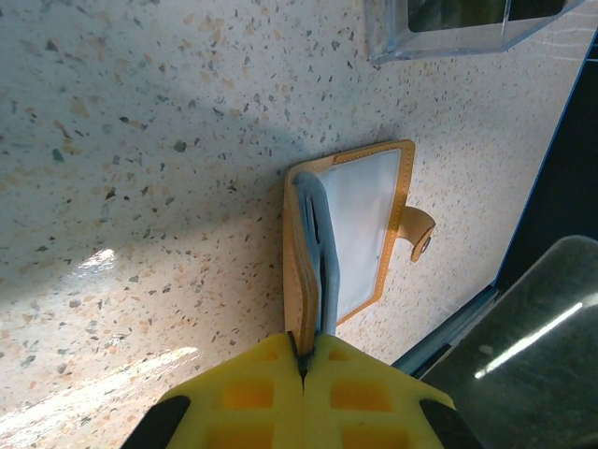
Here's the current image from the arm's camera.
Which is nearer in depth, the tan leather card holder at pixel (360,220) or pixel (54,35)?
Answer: pixel (54,35)
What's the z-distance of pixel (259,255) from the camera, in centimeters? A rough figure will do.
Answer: ~15 cm
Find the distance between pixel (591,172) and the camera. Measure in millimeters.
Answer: ~523 mm
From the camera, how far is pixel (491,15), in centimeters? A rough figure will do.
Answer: ~13 cm
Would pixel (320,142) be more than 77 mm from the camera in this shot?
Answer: yes
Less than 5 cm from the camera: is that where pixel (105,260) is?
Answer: no
